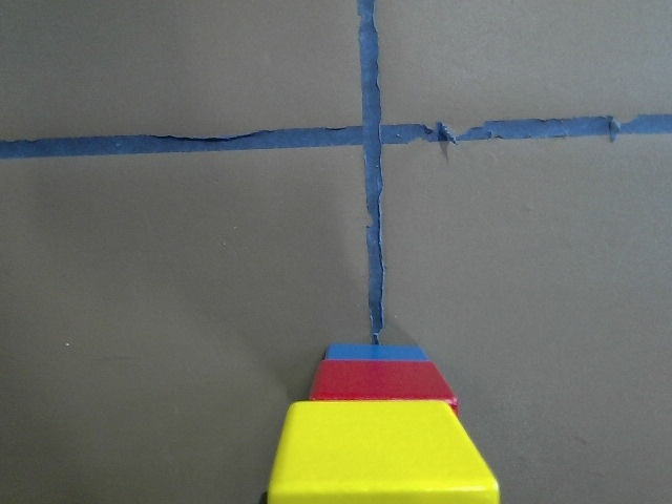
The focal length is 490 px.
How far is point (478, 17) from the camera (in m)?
0.26
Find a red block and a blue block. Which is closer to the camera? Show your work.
Red block: at (341, 380), depth: about 20.3 cm
Blue block: at (337, 352), depth: about 24.9 cm
Comparison: 20.3 < 24.9
Answer: red block
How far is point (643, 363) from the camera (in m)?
0.26
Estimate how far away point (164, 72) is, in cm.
26.2
